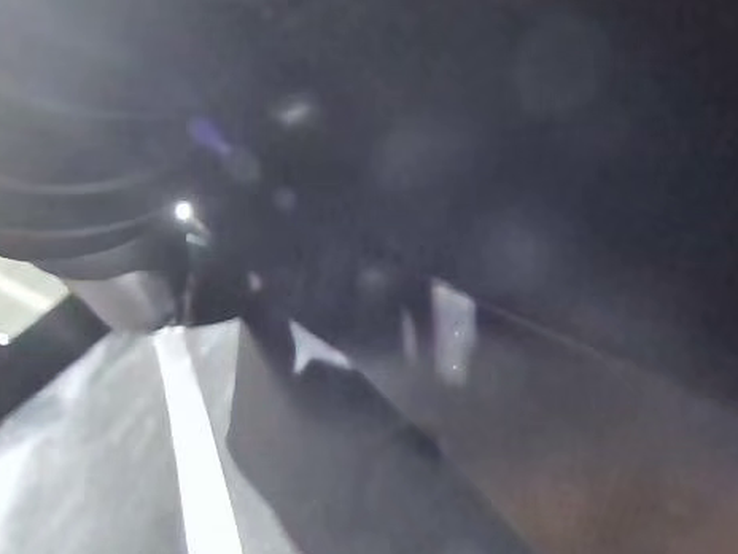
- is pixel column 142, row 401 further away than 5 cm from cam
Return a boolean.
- true
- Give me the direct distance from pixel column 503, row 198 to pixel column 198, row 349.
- 8.7 cm
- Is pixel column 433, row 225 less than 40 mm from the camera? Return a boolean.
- false
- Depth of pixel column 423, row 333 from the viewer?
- 8.5 cm
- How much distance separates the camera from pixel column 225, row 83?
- 6.8 cm
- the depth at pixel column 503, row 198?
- 7.1 cm
